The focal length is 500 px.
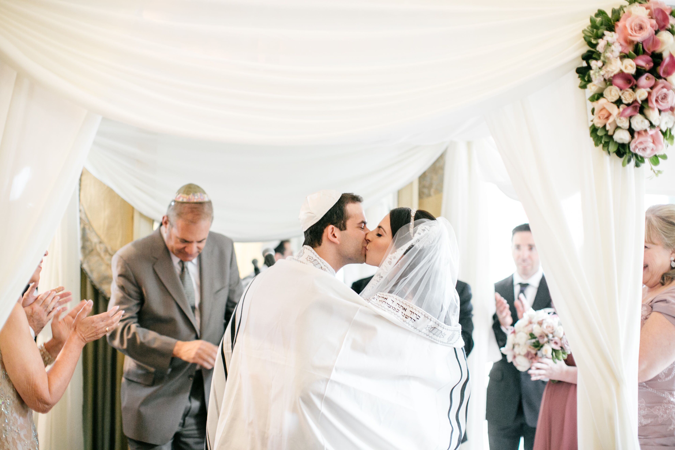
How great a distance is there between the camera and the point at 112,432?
3.67 metres

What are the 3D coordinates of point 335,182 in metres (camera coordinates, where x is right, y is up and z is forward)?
(-0.01, 0.34, 3.97)

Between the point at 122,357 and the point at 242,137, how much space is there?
249 cm

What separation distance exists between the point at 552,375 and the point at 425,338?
1.12 metres

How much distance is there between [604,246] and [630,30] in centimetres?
92

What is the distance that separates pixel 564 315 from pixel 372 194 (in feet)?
6.81

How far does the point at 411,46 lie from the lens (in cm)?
208

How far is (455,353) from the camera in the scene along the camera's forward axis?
2121mm

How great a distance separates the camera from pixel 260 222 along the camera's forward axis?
3924 millimetres

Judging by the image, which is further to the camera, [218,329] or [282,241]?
[282,241]

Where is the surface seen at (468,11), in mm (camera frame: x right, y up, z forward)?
(558, 910, 2117)

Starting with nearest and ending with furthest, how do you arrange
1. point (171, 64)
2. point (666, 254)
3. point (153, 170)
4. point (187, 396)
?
point (171, 64) < point (666, 254) < point (187, 396) < point (153, 170)

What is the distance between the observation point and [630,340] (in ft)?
7.10

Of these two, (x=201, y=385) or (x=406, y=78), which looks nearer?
(x=406, y=78)

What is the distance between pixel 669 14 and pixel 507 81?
824 mm

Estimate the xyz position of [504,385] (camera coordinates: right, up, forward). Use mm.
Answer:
(1077, -1036, 3203)

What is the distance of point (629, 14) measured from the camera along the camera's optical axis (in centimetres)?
213

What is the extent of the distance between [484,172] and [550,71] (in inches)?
59.6

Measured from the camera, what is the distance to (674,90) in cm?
215

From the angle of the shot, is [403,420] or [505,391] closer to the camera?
[403,420]

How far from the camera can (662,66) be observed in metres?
2.11

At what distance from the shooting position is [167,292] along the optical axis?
2979 millimetres

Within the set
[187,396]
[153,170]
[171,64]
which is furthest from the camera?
[153,170]
